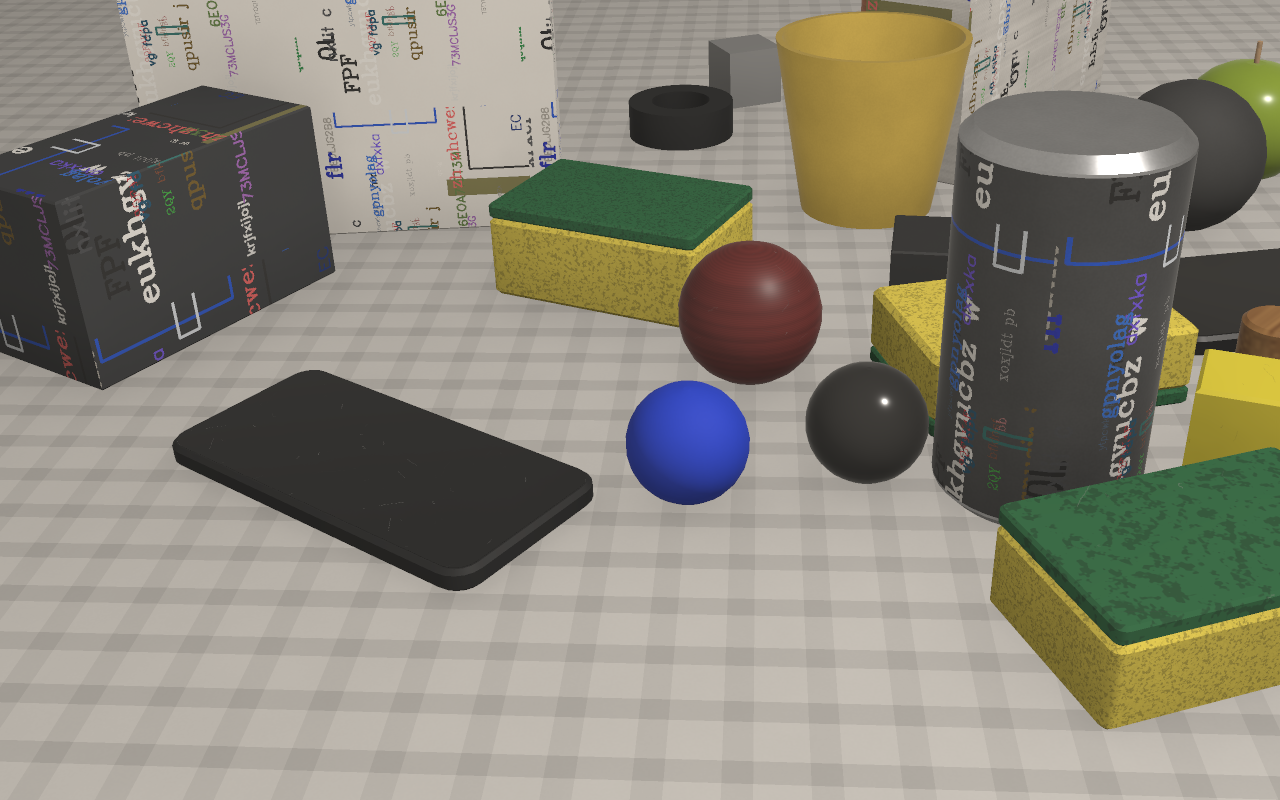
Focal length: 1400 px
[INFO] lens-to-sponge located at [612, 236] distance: 559 mm.
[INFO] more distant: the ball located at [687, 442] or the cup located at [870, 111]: The cup.
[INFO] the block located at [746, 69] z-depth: 805 mm.
